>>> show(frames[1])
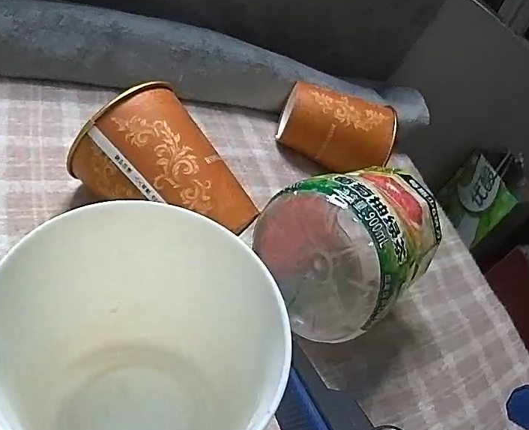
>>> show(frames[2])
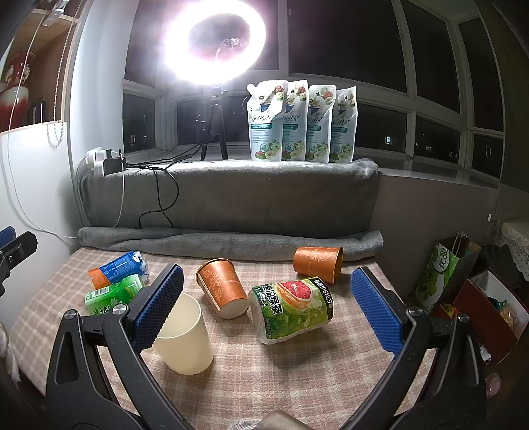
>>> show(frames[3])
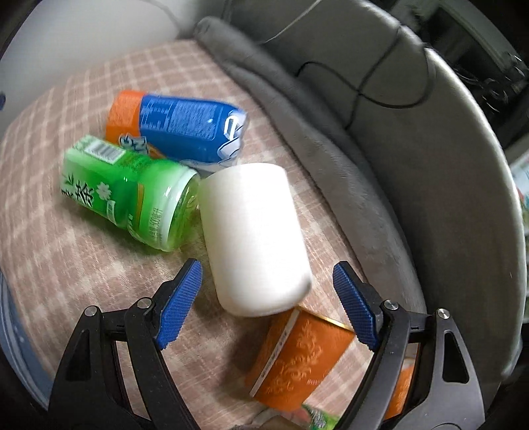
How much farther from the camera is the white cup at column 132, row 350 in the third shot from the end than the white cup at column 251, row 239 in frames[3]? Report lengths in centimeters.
2.4
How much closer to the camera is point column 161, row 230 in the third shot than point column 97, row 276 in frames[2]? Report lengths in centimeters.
14.1
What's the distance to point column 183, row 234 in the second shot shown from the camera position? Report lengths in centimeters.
43.7
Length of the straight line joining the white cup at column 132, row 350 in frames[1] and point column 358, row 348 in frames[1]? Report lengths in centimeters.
15.9
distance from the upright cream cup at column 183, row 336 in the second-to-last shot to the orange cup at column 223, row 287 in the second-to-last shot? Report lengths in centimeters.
12.2
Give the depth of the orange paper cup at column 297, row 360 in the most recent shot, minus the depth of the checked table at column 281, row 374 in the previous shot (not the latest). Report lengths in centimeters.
-8.0
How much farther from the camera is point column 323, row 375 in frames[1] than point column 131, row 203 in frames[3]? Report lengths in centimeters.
12.9
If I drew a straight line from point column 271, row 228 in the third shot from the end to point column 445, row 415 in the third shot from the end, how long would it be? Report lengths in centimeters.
17.1
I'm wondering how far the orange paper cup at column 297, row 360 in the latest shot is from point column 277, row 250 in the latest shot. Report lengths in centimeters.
7.8
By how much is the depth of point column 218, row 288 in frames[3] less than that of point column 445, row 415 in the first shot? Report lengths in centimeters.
13.9
